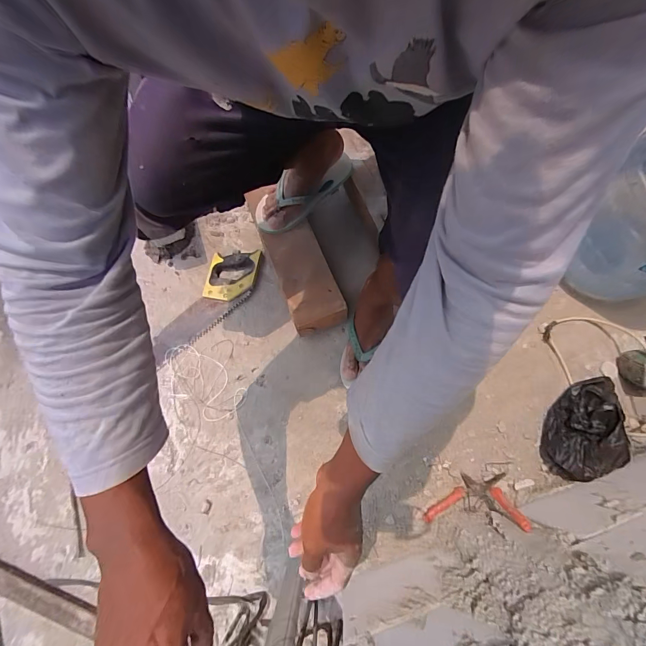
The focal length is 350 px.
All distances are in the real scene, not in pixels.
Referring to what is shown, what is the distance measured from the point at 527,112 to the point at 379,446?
0.885ft

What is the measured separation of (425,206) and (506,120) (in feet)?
0.552

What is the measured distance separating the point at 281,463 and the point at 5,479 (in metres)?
0.565

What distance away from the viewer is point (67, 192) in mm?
242

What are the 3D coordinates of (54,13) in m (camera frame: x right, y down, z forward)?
(-0.141, -0.163, 0.183)

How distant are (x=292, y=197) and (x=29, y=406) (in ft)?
2.399

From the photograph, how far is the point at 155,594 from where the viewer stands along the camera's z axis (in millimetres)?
276

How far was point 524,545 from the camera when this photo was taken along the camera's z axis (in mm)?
489

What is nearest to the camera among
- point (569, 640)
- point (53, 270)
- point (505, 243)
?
point (505, 243)

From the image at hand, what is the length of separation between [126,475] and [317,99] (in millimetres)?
350

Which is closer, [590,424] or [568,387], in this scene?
[590,424]

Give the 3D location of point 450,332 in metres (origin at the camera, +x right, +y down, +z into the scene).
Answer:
(0.097, 0.008, 0.264)

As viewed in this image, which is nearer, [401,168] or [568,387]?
[401,168]

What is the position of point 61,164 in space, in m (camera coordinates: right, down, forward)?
(-0.176, -0.106, 0.234)

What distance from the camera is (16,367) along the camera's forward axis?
77.5cm

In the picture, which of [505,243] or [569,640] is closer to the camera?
[505,243]

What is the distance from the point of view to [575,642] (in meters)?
0.306

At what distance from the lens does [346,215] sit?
2.943 feet

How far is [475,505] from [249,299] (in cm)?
62.7

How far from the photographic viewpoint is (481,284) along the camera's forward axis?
244mm

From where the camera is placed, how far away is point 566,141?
6.89 inches

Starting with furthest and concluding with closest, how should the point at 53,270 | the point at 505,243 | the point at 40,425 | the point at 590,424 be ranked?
the point at 40,425 → the point at 590,424 → the point at 53,270 → the point at 505,243

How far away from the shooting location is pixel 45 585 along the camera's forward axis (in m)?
0.650
